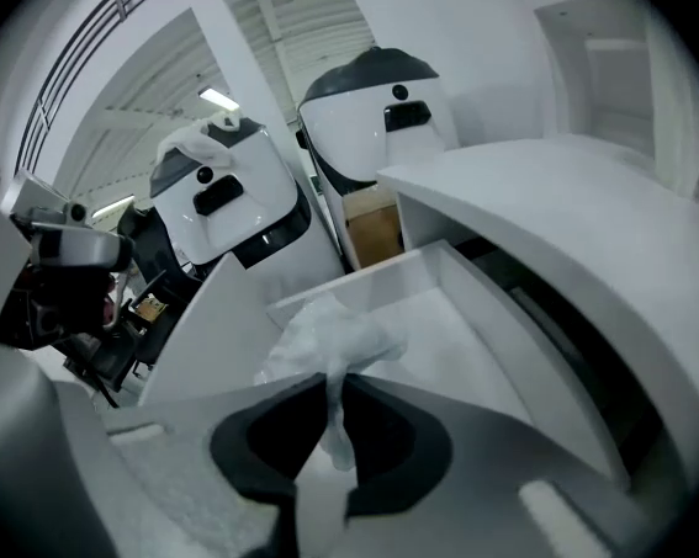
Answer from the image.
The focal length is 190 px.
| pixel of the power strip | Power strip not visible |
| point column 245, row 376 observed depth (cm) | 19 |
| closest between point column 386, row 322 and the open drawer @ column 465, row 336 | open drawer @ column 465, row 336 |
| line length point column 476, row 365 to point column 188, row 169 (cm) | 84 |
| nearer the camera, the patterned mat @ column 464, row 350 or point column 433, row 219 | No patterned mat in this image |
